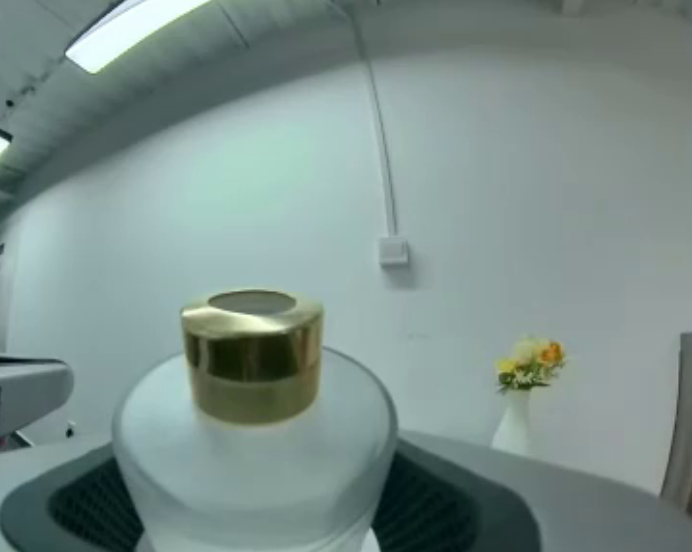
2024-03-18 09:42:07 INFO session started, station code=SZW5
Q: How far away from the viewer does the surface at column 230, row 186 sit in inches? No need to be exact.
A: 44 in
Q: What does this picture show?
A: A frosted container with a shiny gold collar stands close to the camera in a white-walled room, with a white vase of yellow and orange flowers behind it.
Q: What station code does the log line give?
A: The station code in the log line is SZW5.
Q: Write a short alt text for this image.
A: Close view of a frosted, gold-necked container in a plain room with flowers in the background.
Q: How much further from the lens than the point at column 254, row 508 is the surface at column 18, row 309 in inches? No need to be exact.
A: 54 in
Q: The surface at column 153, row 288 and the point at column 254, row 508: distance in inches? No need to be exact.
A: 54 in
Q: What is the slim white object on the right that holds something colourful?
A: A vase
Q: the depth at the surface at column 221, row 130 in inches? No need to be exact.
A: 47 in
